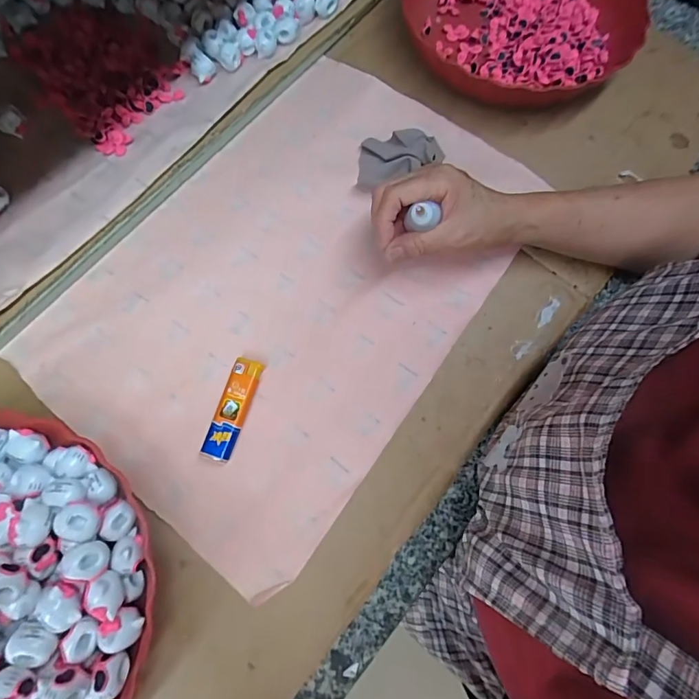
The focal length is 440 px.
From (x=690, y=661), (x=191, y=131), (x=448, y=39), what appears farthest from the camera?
(x=448, y=39)

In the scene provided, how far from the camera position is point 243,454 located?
0.343 meters

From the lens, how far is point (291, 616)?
0.323 meters

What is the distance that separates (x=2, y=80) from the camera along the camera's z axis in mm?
395

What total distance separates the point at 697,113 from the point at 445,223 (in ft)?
1.159

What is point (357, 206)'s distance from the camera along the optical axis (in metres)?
0.403

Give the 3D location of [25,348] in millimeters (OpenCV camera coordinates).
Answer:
(-268, -2, 355)

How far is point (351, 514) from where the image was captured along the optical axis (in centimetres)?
33.7

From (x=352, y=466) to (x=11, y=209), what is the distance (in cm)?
37.0

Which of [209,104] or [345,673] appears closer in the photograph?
[345,673]

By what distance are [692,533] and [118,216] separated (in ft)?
1.421

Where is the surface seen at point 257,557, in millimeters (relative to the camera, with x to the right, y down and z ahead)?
(-68, 151, 331)

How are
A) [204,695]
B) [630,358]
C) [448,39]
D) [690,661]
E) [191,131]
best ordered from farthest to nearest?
1. [448,39]
2. [191,131]
3. [204,695]
4. [630,358]
5. [690,661]

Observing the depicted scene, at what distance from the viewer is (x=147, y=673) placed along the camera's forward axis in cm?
30.7

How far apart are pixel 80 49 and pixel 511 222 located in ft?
1.452

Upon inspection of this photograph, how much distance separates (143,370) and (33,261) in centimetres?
13.2

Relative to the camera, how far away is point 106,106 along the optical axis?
0.388 metres

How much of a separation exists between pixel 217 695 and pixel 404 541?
6.32 inches

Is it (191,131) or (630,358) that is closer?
(630,358)

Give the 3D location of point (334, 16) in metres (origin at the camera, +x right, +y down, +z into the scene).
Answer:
(-0.016, -0.352, 0.436)

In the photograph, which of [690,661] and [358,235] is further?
[358,235]

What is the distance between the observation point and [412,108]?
16.95 inches

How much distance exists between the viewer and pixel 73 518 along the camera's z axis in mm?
276
